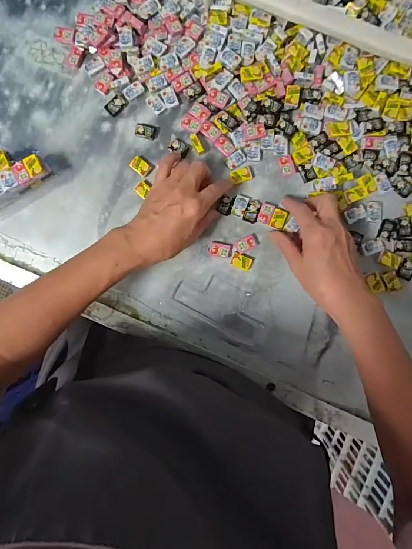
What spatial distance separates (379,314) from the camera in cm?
34.7

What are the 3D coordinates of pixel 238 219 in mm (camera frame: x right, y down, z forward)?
(42, -77, 426)

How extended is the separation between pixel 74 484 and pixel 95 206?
302mm

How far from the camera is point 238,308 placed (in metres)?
0.43

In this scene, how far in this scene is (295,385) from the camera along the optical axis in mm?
450

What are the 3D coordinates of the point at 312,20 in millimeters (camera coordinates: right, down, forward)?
(125, -300, 353)

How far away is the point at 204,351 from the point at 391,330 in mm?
214

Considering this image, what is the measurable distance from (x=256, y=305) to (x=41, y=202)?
0.32m

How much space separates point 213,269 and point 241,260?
1.47 inches

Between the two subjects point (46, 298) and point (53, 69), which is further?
point (53, 69)

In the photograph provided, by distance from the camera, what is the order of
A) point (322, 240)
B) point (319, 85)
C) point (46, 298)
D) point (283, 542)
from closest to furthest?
point (283, 542) < point (46, 298) < point (322, 240) < point (319, 85)

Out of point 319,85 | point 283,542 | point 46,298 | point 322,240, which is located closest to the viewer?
point 283,542

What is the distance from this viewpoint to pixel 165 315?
1.430ft

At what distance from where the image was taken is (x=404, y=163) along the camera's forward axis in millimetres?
409

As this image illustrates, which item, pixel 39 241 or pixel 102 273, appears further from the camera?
pixel 39 241

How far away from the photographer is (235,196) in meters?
0.42

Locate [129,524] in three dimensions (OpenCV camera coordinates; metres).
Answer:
(-0.043, 0.134, 0.198)

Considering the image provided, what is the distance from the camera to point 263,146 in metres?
0.41

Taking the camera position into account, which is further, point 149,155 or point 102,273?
point 149,155

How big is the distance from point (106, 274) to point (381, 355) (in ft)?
0.93

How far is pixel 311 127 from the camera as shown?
40.0cm

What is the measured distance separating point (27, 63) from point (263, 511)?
1.780ft

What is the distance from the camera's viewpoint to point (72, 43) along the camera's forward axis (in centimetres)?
38.8
